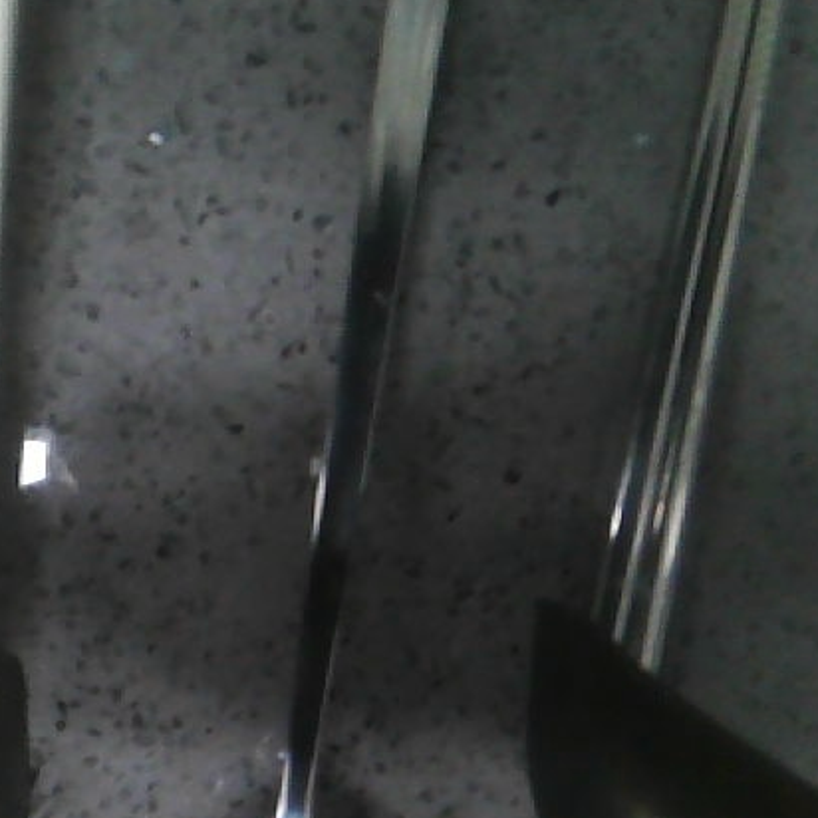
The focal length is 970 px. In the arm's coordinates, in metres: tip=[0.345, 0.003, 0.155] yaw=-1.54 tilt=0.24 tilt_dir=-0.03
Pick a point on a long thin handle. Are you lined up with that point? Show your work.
Long thin handle: pixel (402, 139)
Going straight down, the gripper lands at: (284, 616)
Gap right in the image ≈ 0.019 m
Gap up in the image ≈ 0.072 m
Image right, in the arm's axes = (cos(yaw), sin(yaw)) = (cos(-1.54), sin(-1.54)) = (0.031, -1.000)
Image up, in the arm's axes = (-sin(yaw), cos(yaw)) = (1.000, 0.031)
Move = gap right × image right + gap up × image up = 0.019 × (0.031, -1.000) + 0.072 × (1.000, 0.031) = (0.073, -0.017) m
New position = tip + move = (0.345, 0.003) + (0.073, -0.017) = (0.418, -0.014) m
Length of the move = √(0.073² + (-0.017)²) = 0.075 m
Lined up (within 0.02 m)? 0.075 ≥ 0.02, so no
